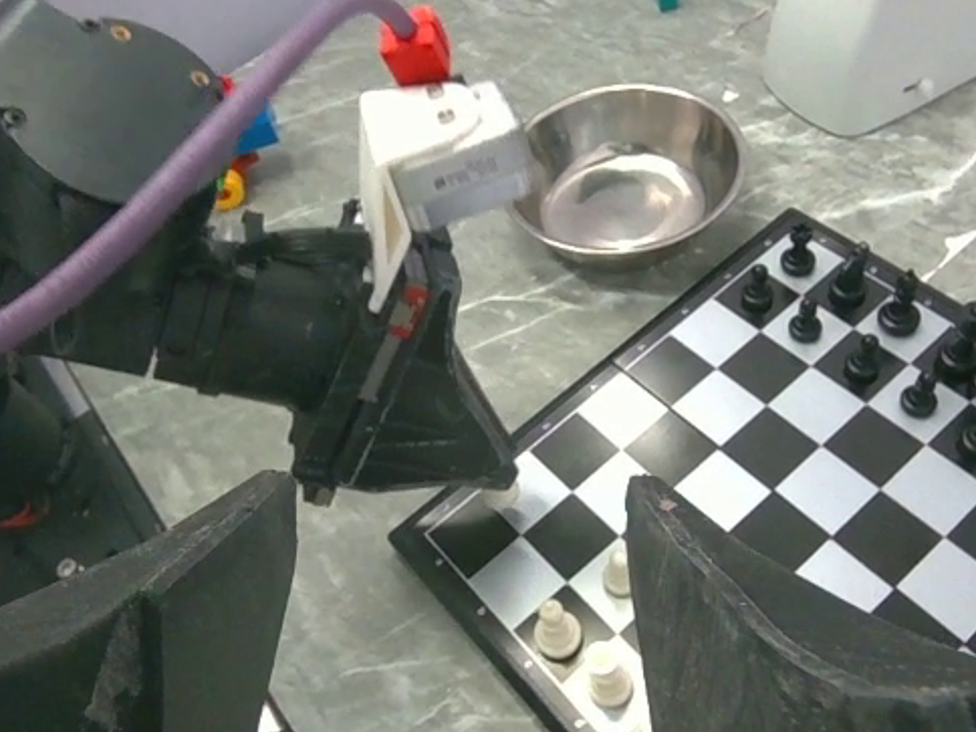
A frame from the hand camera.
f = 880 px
Please report the left/right offset of the black-and-white checkered board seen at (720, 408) from the gripper.
Right: 4.6 inches.
The small round shiny steel bowl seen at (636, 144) — left of the gripper or not? True or false?
False.
what is distance of the small round shiny steel bowl to the camera
21.3 inches.
